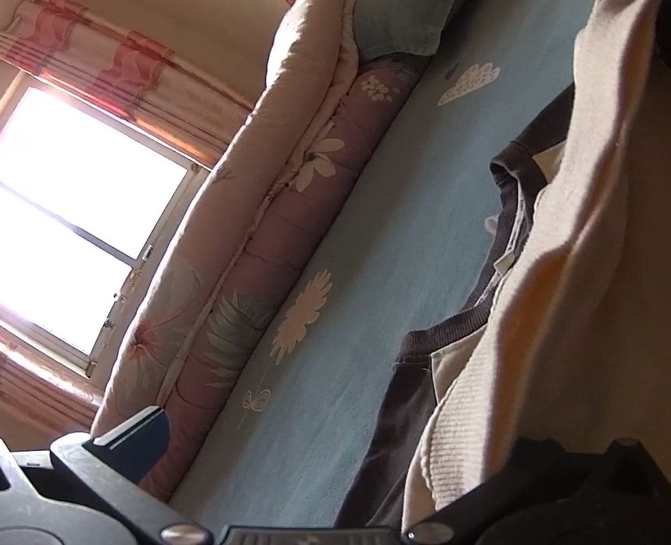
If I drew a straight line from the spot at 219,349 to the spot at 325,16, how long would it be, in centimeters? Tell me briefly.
Roughly 71 centimetres.
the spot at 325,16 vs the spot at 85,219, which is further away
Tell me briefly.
The spot at 85,219 is more distant.
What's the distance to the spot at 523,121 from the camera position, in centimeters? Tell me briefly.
The spot at 523,121 sits about 34 centimetres away.
